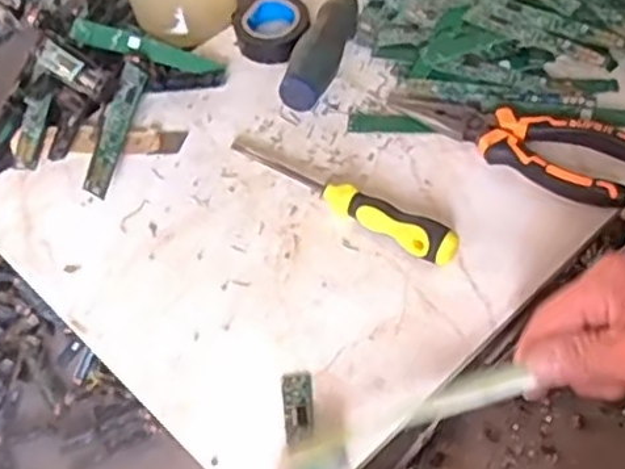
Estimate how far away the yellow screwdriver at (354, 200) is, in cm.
47.1
